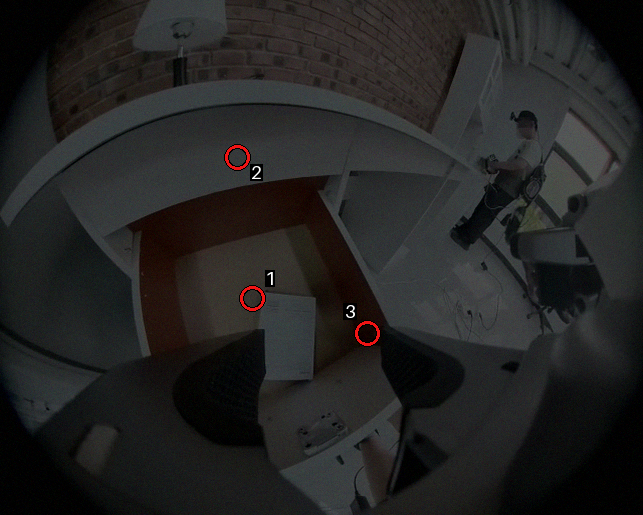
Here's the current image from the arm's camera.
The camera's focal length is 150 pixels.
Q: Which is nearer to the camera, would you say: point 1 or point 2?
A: point 2
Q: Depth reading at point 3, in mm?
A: 237
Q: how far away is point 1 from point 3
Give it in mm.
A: 202
